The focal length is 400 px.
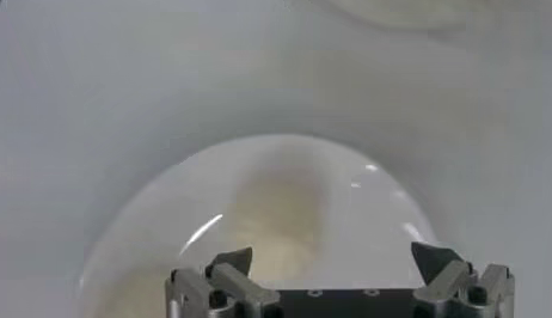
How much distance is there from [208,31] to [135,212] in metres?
0.16

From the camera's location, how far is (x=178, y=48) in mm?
336

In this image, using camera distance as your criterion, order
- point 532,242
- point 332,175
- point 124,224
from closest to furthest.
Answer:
point 124,224, point 332,175, point 532,242

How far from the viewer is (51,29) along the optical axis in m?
0.32

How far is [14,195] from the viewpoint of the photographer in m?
0.31

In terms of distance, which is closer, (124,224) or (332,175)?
(124,224)

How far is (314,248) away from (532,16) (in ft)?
1.14

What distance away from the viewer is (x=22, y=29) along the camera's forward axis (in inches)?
12.41

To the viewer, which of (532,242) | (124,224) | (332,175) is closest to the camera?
(124,224)

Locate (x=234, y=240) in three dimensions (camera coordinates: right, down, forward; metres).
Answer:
(-0.034, 0.069, 0.336)

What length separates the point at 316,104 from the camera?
1.172ft

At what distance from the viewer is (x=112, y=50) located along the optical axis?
32.7 centimetres

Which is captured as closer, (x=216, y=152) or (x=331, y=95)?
(x=216, y=152)

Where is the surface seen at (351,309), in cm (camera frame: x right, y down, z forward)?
(2.9, 5.8, 14.8)

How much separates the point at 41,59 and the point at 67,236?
13.6cm

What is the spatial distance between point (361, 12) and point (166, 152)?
206 mm

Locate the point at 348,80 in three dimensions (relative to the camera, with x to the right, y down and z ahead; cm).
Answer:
(6.8, -7.3, 36.4)

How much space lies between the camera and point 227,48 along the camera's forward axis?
13.55 inches

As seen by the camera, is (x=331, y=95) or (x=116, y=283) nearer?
(x=116, y=283)

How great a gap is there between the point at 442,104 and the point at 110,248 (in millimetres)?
325

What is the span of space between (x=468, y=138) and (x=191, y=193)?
0.909 ft

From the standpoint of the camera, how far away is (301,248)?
34.7 cm

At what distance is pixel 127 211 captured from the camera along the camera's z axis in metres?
0.31
